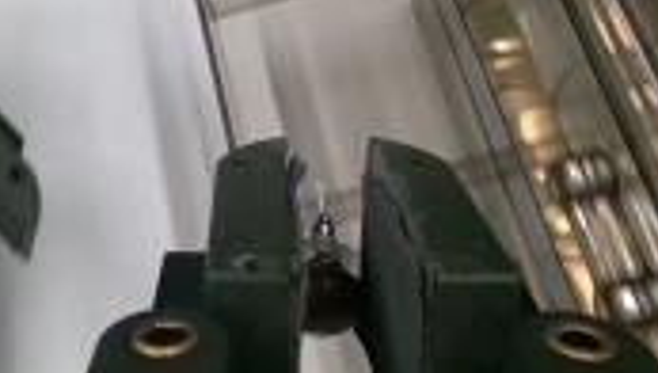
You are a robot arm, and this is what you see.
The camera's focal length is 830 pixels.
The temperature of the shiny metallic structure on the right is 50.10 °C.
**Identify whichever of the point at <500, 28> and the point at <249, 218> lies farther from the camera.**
the point at <500, 28>

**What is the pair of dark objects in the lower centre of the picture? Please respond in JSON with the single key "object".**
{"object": "gripper fingers"}

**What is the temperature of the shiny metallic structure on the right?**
50.10 °C

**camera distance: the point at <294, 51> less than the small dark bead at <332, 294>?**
no

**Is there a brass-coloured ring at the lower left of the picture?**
Yes, there is.

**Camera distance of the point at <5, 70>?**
approx. 281mm

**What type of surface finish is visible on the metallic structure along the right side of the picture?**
Shiny and reflective

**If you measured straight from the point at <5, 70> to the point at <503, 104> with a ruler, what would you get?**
approx. 174mm

